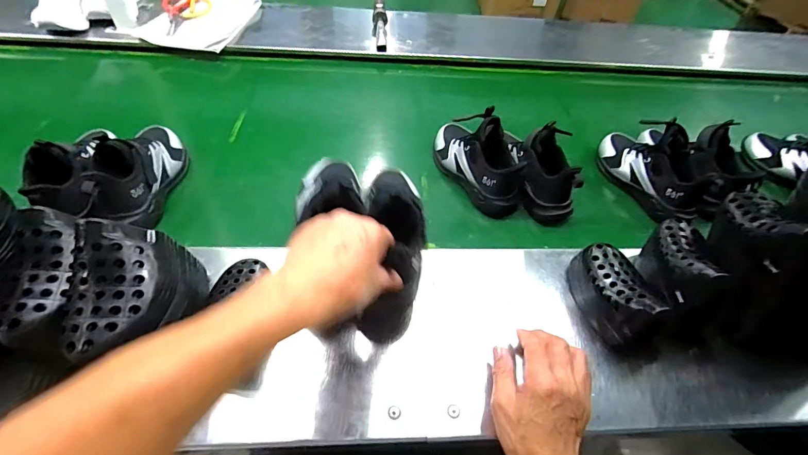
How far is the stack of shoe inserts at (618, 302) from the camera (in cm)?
46.1
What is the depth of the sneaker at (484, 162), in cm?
62.7
